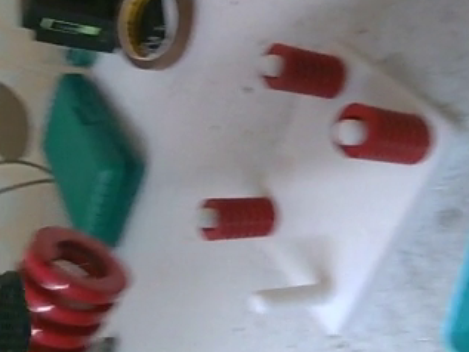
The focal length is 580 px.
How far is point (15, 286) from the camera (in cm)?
9.5
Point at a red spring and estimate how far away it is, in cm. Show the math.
Pixel: (298, 70)
Edge pixels: (299, 92), (307, 50)
Size in pixels = √((307 − 299)² + (92 − 50)²) = 43 px
Actual size ≈ 2.7 cm
Distance = focal length × actual size ÷ size in pixels = 580 × 2.7 ÷ 43 = 36.4 cm
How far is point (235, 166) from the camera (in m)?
0.492
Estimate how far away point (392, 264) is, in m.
0.353
